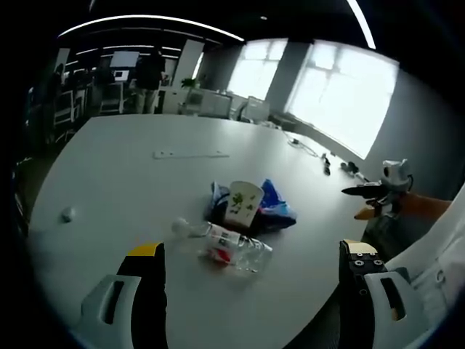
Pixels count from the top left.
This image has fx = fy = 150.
Input: What's the physical length of the tipped paper cup at pixel (242,206)? Give it in inches.
Output: I'd say 3.6 in.
Input: Tell me if the tipped paper cup at pixel (242,206) would slide into a 1 in opening without touching the sides.
Output: nope
Input: Please report the distance between the lens and the blue packet at pixel (276,207). Give it in inches.
Output: The blue packet at pixel (276,207) sits about 13.4 in away.
Input: Work out how far the tipped paper cup at pixel (242,206) is from the camera's viewpoint. Give it in inches.
Output: 11.4 in or so.
Input: Depth reading at the white table at pixel (116,167)? Give it in inches.
Output: Maybe 12.8 in.
